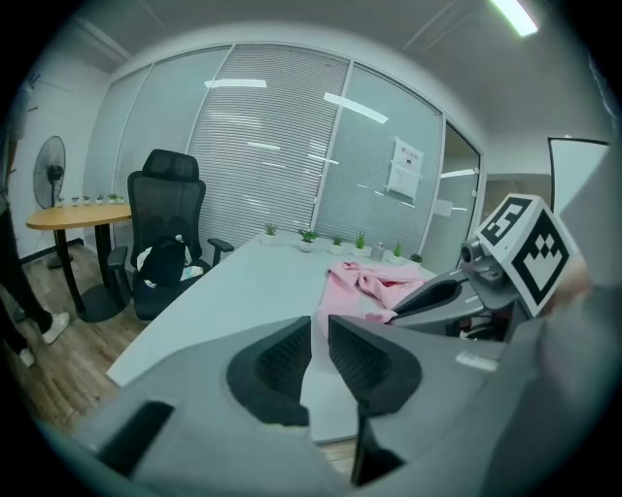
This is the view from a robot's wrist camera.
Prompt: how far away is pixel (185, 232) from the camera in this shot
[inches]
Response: 30.6 inches

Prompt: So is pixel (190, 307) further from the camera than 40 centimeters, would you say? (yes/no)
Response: no

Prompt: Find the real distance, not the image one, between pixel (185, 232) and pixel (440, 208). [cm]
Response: 265.9 centimeters

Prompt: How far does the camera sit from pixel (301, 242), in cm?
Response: 60.7 centimeters

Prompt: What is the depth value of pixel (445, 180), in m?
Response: 1.318 meters

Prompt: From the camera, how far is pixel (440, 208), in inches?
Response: 61.5 inches

